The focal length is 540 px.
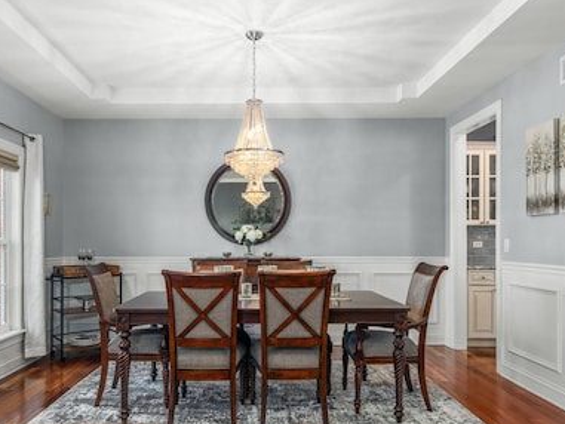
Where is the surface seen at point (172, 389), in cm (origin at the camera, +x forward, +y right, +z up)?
(300, -63, -101)

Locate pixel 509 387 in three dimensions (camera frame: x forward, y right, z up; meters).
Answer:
(4.17, 1.74, -1.35)

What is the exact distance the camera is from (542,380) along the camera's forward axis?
12.9ft

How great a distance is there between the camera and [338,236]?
5952 millimetres

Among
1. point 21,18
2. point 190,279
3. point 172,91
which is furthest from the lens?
point 172,91

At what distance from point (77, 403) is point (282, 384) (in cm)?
152

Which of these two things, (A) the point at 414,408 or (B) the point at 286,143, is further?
(B) the point at 286,143

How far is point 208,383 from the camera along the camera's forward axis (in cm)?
416

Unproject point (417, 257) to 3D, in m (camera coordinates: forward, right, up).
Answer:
(5.97, 1.47, -0.50)

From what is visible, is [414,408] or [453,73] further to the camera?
[453,73]

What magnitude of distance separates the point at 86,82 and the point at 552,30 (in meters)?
3.74

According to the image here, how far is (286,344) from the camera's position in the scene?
122 inches

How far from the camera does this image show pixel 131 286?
581 cm

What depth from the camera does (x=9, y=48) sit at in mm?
3690

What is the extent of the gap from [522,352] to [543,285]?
60cm

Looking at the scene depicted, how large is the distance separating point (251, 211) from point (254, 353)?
2668 mm

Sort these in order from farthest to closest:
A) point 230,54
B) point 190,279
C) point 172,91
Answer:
point 172,91 > point 230,54 > point 190,279

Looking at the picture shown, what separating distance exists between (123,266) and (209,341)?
305cm

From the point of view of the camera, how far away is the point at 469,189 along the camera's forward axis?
617 centimetres

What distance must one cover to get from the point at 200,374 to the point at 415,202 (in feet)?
12.0

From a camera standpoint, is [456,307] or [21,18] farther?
[456,307]

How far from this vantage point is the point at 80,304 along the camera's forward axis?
5651 mm

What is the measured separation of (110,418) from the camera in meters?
3.27
